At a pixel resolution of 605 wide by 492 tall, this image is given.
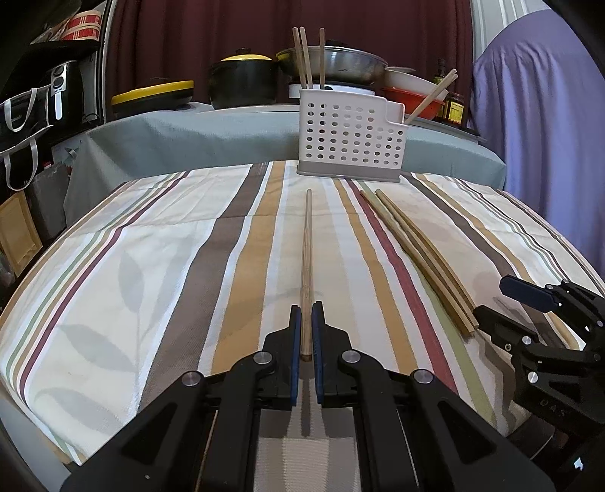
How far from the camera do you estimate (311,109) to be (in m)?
0.308

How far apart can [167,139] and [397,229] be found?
0.553 metres

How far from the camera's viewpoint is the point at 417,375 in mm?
61

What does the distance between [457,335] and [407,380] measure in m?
0.095

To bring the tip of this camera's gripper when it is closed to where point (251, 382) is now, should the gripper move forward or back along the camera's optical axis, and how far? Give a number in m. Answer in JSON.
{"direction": "back", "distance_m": 0.069}

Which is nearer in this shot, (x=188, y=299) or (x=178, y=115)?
(x=188, y=299)

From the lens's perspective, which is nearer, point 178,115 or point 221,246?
point 221,246

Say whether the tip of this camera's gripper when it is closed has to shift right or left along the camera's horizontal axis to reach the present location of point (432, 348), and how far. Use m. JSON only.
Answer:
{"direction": "right", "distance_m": 0.079}

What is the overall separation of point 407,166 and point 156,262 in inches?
22.21

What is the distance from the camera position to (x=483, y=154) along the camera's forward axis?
0.491m

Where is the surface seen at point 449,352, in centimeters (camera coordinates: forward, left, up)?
(11.6, -9.0, -6.1)

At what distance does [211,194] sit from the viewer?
29.7cm

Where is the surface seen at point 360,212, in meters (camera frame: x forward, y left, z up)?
(0.263, -0.064, 0.050)

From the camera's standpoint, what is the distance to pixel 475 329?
12.2 cm

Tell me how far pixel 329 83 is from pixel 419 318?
1.885 ft

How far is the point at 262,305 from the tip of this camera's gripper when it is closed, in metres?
0.032

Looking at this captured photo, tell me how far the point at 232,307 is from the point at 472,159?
703mm

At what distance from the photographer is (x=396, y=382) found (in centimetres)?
6.5

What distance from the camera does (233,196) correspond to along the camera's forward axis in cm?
29.0

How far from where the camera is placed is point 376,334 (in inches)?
5.13

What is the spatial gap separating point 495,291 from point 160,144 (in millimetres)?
692

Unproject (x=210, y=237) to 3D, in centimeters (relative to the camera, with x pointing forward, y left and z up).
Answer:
(20.7, 9.1, 1.7)

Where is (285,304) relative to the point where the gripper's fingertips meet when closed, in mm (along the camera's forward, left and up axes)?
(18, 13, 2)

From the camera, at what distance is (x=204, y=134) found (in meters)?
0.449

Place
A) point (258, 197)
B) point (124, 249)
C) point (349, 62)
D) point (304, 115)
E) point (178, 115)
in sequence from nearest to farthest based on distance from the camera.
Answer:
point (124, 249), point (258, 197), point (304, 115), point (349, 62), point (178, 115)

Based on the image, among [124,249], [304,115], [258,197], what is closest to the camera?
[124,249]

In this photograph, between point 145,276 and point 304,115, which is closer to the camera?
point 145,276
